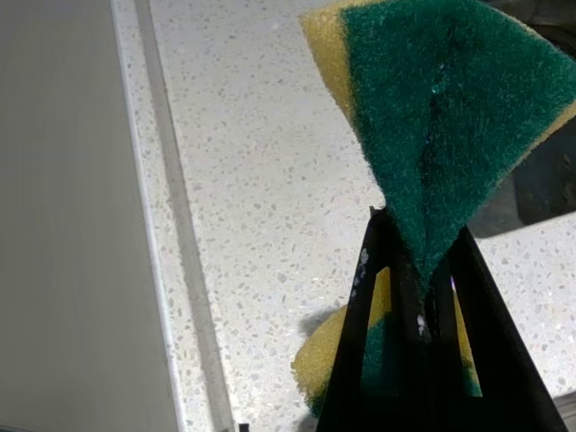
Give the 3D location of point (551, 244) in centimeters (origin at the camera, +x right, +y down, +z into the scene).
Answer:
(15.4, 1.6, 31.2)

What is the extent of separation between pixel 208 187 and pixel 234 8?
156mm

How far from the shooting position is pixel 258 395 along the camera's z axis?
0.29 meters

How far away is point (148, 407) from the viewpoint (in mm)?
240

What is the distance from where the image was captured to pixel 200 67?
40.8 cm

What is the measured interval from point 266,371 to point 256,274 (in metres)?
0.06

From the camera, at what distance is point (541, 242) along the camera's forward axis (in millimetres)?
313

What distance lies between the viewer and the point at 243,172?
0.36 m

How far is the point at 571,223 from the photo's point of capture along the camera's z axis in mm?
315

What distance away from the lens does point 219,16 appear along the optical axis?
431mm

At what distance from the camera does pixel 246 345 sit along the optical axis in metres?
0.31

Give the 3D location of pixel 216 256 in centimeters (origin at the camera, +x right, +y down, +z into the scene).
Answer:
(-4.1, 2.4, 33.6)

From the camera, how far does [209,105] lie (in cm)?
39.1

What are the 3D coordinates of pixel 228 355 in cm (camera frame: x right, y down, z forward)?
(-3.1, 7.5, 30.5)
